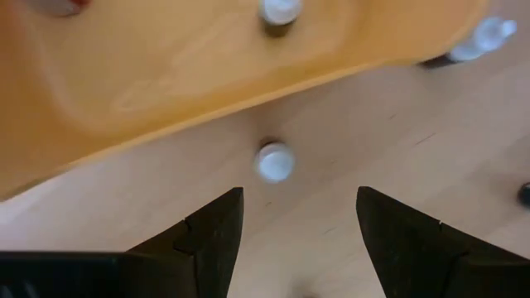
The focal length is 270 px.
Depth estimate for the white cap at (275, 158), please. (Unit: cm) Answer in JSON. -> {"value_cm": 12.4}
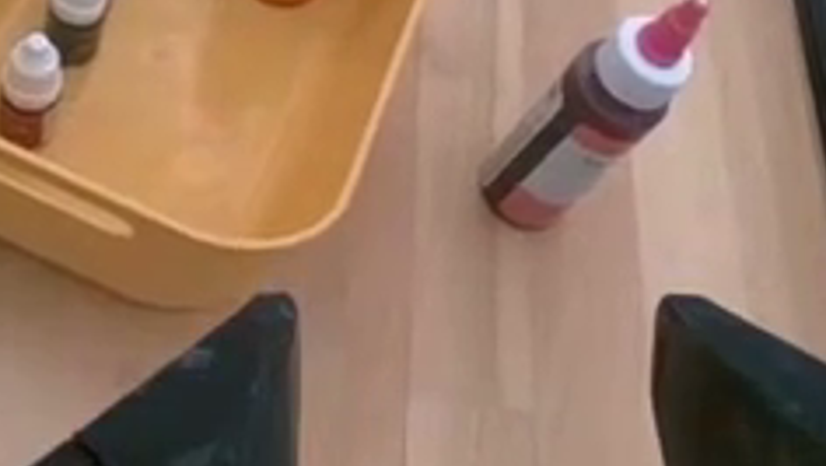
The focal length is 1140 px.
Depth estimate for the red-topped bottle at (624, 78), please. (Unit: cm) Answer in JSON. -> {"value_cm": 35.7}
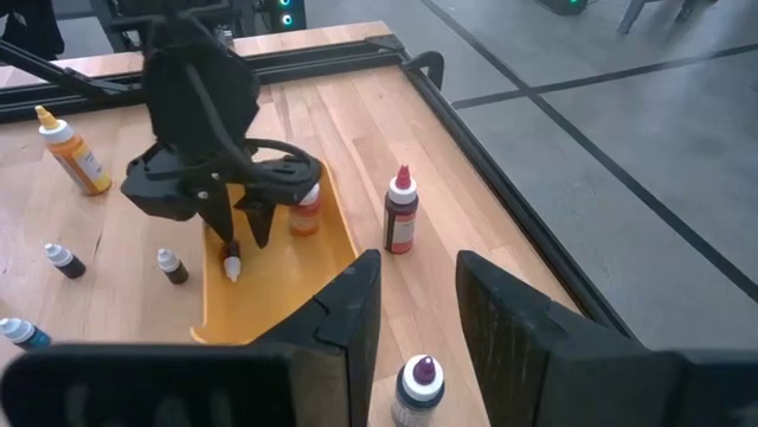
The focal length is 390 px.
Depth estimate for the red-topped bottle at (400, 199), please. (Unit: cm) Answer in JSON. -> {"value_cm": 38.1}
